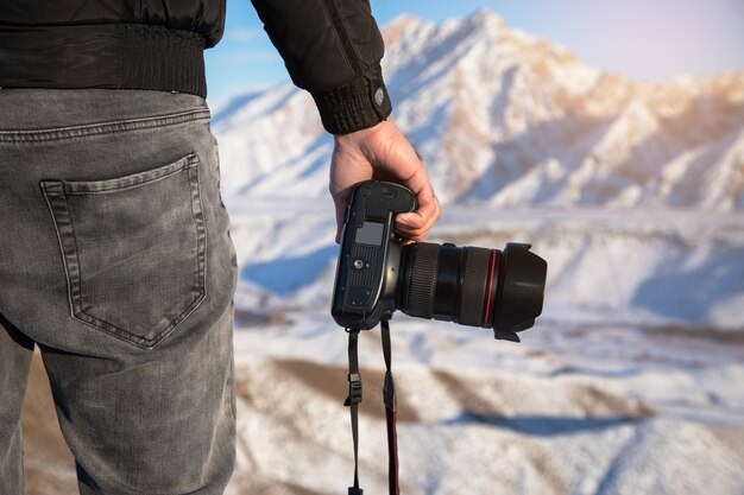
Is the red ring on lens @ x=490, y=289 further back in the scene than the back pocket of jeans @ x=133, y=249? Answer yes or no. Yes.
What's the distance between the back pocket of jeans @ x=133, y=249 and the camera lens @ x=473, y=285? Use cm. 42.4
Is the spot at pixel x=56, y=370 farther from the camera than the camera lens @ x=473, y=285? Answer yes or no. No.
